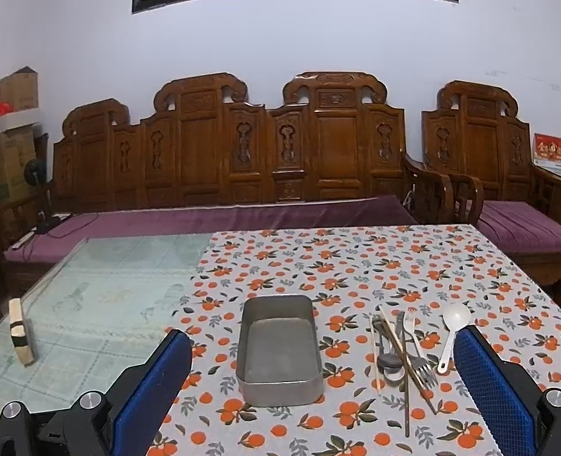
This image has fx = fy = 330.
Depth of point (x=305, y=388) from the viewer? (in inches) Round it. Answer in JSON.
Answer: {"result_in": 16}
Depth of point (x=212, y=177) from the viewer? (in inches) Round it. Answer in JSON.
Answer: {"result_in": 64}
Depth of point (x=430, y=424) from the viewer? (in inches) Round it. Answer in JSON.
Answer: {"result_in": 14}
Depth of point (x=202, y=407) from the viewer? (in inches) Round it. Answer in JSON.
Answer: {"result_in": 16}
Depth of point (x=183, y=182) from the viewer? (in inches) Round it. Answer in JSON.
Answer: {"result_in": 65}
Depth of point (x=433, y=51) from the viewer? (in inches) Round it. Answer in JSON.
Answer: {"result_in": 55}
